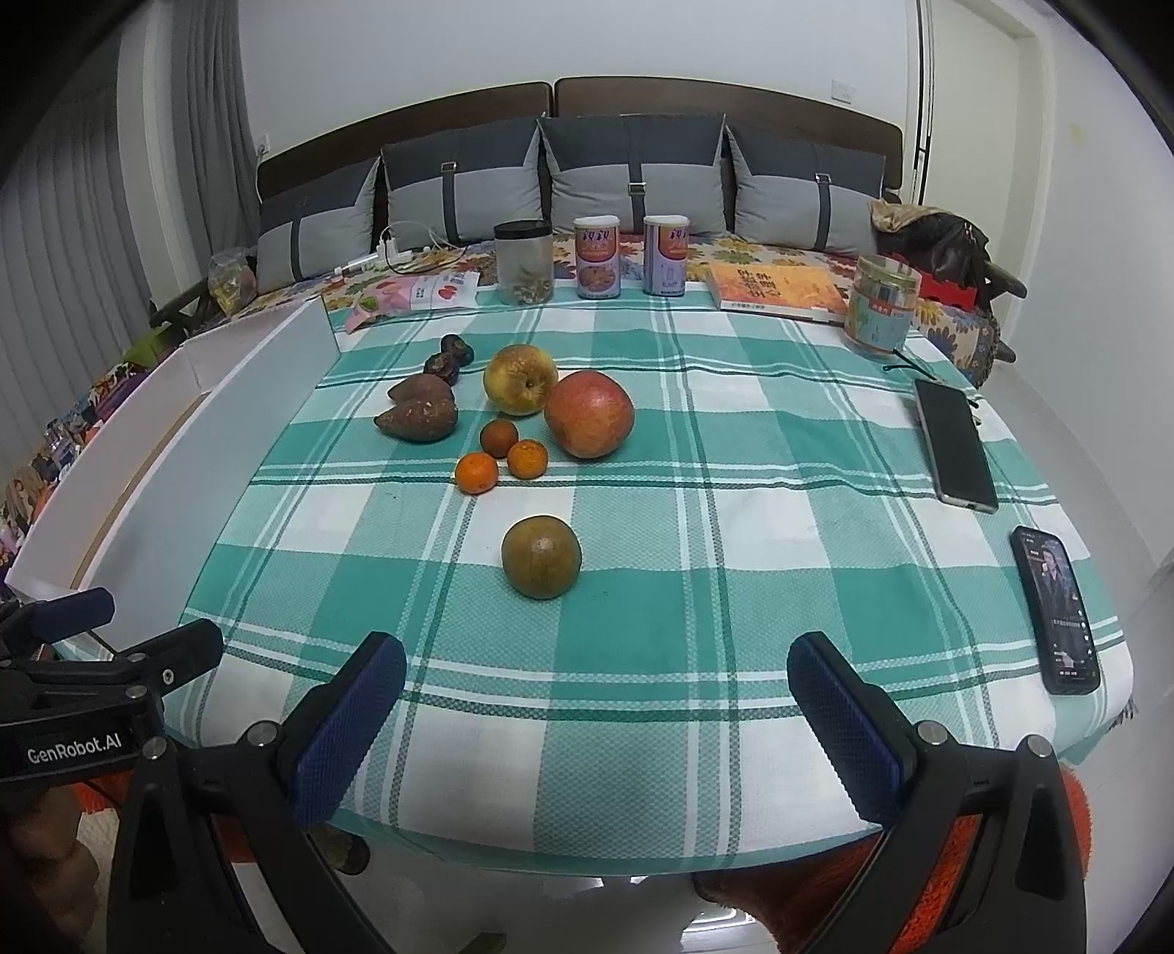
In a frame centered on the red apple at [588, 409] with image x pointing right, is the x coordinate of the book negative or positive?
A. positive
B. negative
A. positive
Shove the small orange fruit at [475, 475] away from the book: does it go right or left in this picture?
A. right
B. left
B. left
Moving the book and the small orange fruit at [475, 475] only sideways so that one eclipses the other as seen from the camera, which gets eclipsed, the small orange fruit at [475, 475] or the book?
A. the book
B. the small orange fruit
A. the book
